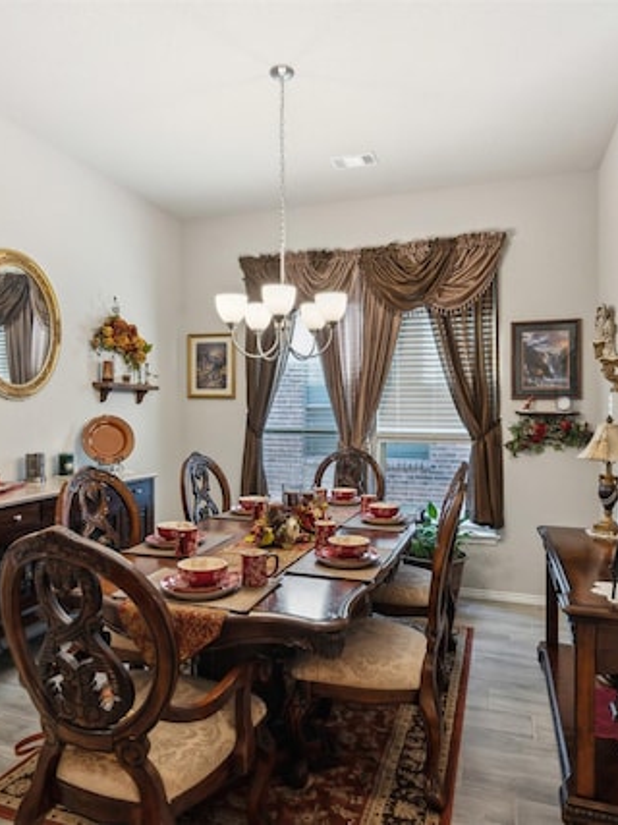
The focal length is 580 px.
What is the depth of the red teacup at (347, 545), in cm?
234.2
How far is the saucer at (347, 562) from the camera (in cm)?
229.5
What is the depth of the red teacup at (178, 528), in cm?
254.9
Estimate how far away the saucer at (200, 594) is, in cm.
193.2
